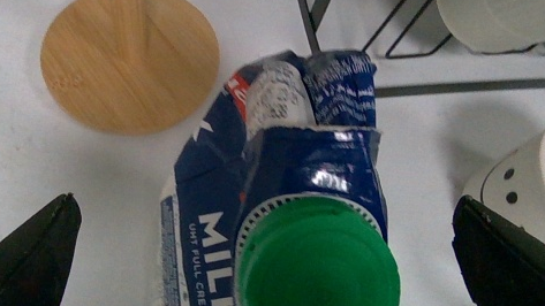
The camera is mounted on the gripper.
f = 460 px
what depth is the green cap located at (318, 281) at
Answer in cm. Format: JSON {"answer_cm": 8}
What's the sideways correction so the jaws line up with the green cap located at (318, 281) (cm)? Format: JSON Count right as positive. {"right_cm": 1}
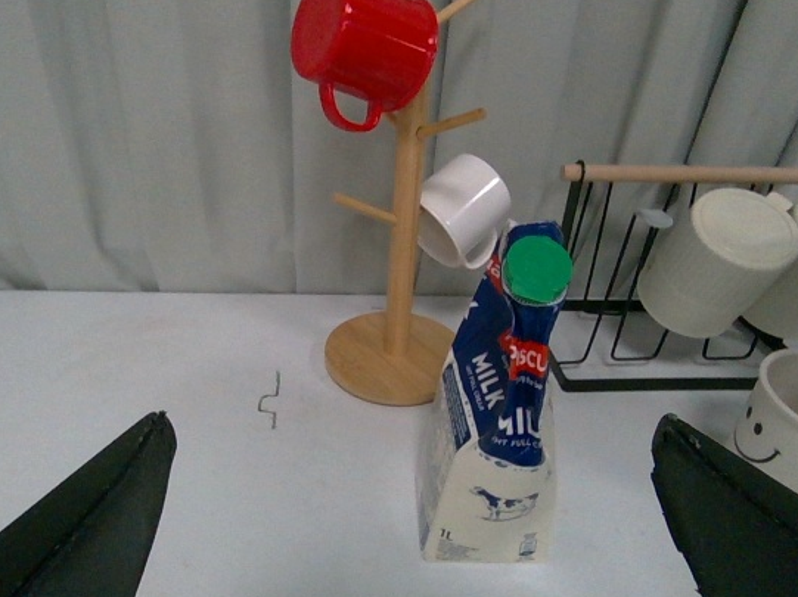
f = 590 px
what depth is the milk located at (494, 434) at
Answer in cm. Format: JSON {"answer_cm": 28}
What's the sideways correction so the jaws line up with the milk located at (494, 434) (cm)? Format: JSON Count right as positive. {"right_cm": 6}
